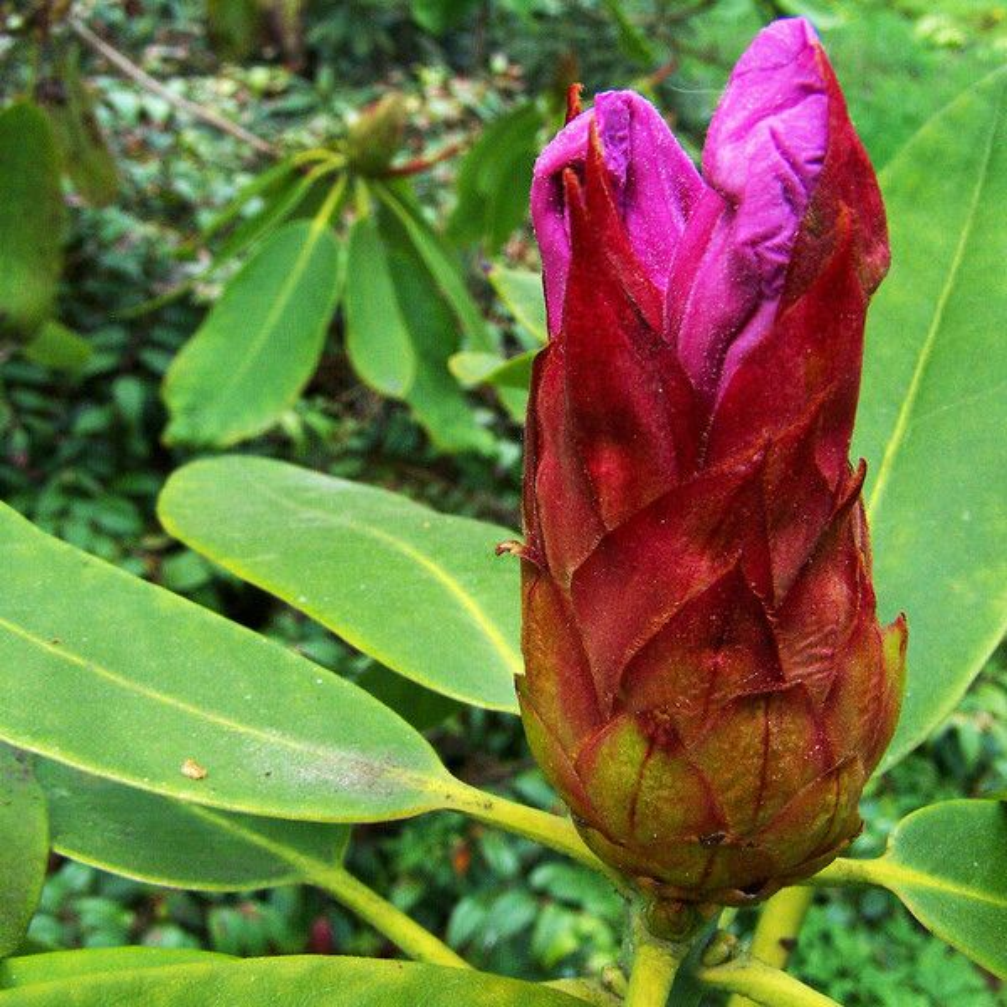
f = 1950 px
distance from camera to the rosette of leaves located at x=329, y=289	0.37 metres.
